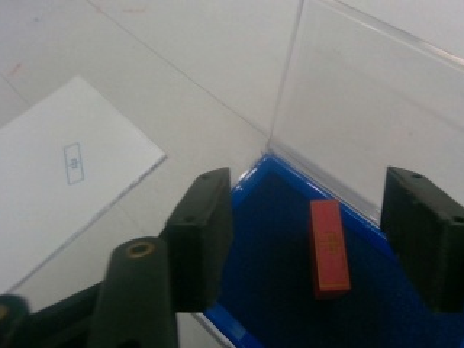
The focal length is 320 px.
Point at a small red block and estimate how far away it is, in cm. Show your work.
Location: (329, 245)
Opposite edges: (327, 199), (332, 296)
Size in pixels = √((332 - 327)² + (296 - 199)²) = 97 px
Physical size ≈ 3.9 cm
Distance = focal length · physical size / size in pixels = 320 · 3.9 / 97 = 12.9 cm
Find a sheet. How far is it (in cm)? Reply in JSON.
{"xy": [52, 196], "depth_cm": 18.9}
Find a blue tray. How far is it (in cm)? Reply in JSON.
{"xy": [263, 283], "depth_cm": 14.5}
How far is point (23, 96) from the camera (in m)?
0.228
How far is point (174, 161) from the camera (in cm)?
19.5
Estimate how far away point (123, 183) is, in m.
0.190
